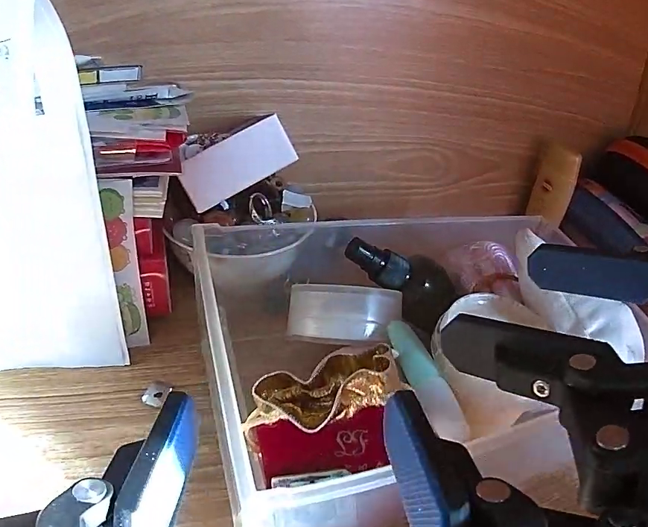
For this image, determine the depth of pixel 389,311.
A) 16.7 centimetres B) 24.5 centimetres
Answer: B)
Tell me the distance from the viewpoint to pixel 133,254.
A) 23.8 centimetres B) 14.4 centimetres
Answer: A)
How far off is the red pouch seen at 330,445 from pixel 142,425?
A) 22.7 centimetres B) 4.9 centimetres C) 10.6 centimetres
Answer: C)
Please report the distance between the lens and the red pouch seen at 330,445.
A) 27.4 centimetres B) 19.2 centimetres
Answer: B)
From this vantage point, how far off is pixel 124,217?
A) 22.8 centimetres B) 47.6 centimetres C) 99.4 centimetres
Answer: A)
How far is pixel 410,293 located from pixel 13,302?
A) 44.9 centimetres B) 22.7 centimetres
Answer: B)
